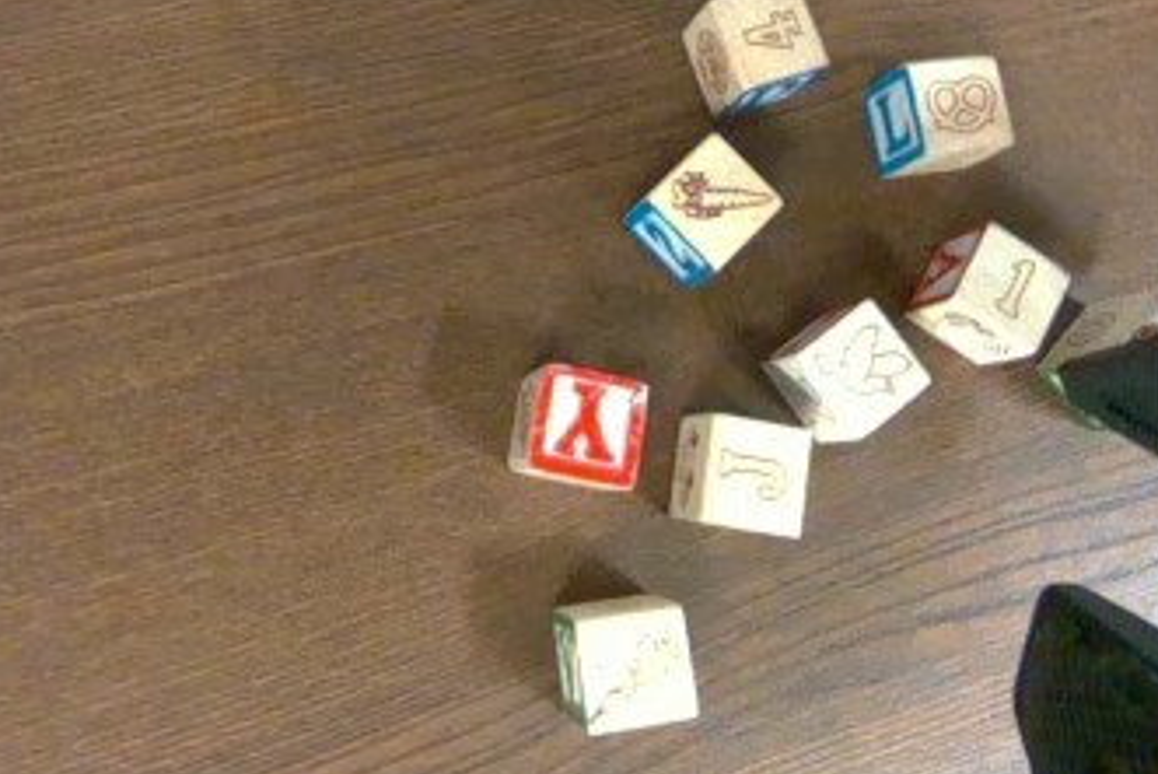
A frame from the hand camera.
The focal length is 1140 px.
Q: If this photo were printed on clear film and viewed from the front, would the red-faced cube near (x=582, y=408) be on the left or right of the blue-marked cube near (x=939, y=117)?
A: left
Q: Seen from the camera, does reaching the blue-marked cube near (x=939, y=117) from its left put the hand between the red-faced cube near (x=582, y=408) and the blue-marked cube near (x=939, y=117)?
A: yes
